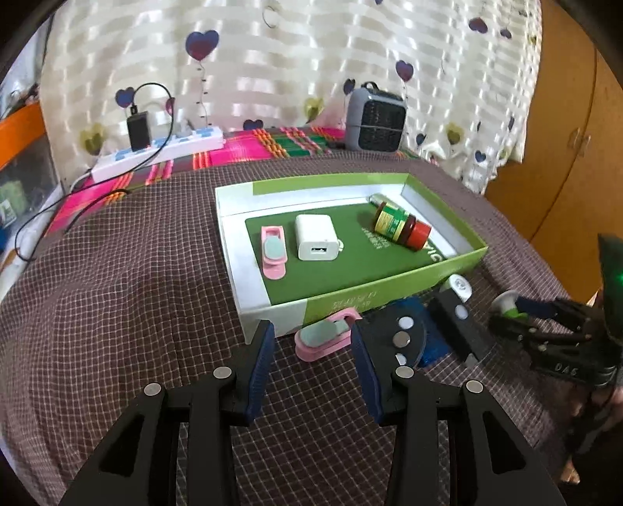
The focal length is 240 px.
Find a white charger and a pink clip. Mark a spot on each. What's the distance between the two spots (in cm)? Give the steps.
White charger: pixel (316, 239), depth ≈ 18.8 cm
Pink clip: pixel (273, 267), depth ≈ 18.5 cm
Difference in the image plane ≈ 4.0 cm
Depth difference = 18.8 - 18.5 = 0.3 cm
Straight-line distance = √(difference in the image plane² + depth difference²) = √(4.0² + 0.3²) = 4.0 cm
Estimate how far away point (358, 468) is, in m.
0.096
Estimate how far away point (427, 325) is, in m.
0.156
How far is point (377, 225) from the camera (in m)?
0.224
